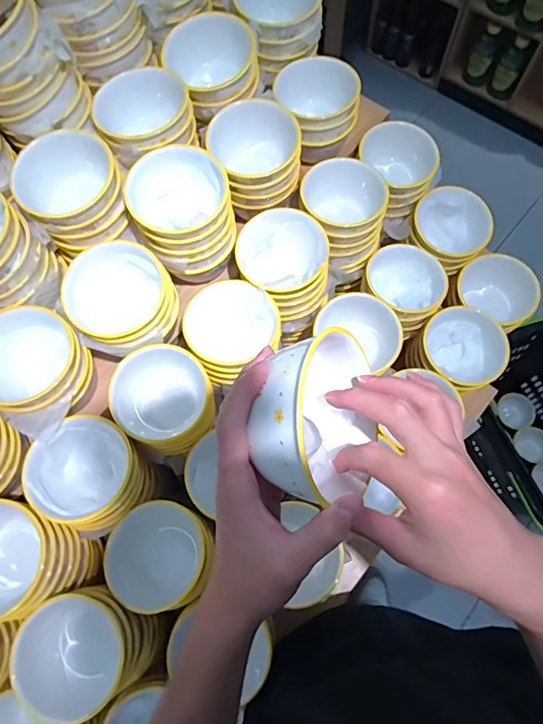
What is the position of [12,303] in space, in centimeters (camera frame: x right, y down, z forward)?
(-29.7, -6.7, 54.6)

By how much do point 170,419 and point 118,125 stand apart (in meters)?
0.377

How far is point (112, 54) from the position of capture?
0.587 meters

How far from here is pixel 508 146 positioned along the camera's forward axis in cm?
205.2

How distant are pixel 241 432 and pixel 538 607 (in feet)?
0.719

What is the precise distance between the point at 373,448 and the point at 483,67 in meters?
2.165

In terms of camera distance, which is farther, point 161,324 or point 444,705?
point 161,324

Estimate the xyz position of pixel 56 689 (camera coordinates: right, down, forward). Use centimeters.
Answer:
(-23.1, 35.2, 51.2)

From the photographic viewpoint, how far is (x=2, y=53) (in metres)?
0.469

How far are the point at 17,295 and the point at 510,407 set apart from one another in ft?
4.978

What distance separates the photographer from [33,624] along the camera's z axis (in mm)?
523

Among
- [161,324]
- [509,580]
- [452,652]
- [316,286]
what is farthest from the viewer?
[316,286]

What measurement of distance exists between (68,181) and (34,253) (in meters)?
0.104

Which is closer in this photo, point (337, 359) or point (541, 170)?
point (337, 359)

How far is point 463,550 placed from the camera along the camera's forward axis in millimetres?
289

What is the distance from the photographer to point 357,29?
202.3 centimetres

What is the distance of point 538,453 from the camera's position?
57.46 inches

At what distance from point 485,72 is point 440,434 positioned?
7.021 ft

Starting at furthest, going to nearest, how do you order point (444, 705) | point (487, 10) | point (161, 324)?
point (487, 10) > point (161, 324) > point (444, 705)

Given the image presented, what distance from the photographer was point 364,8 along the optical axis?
1.959m

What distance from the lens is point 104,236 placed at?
1.914ft

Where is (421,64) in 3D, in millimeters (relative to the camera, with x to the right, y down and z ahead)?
(649, -1283, 2055)
